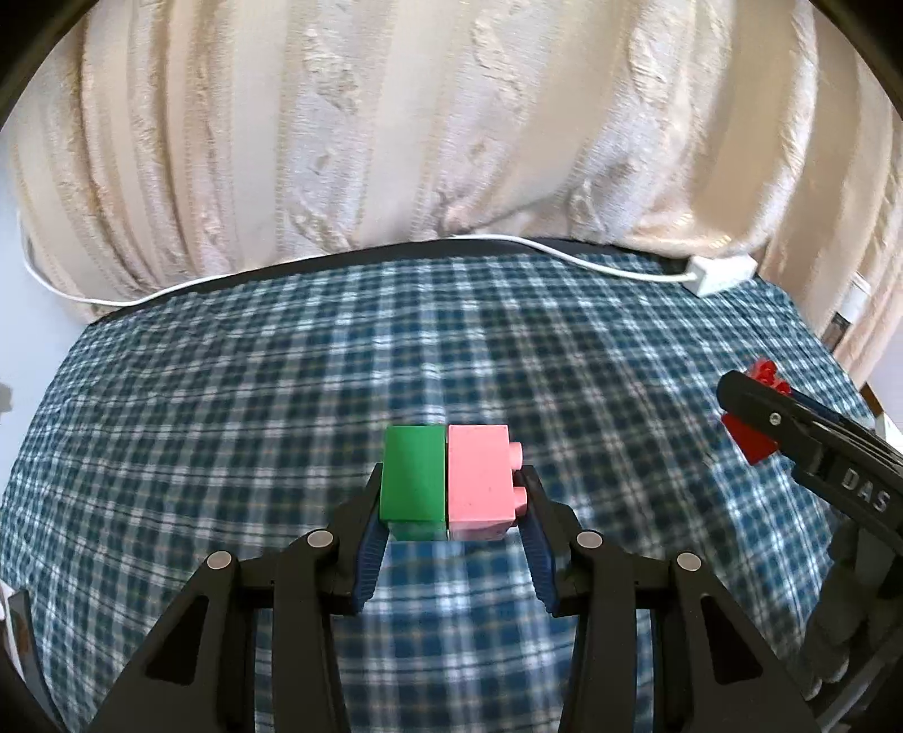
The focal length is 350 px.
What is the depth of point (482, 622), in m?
0.138
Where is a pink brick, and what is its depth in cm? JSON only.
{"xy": [484, 499], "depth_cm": 9.4}
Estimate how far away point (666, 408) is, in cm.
22.8
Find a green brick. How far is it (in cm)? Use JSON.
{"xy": [412, 494], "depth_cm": 9.4}
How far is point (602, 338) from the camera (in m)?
0.281
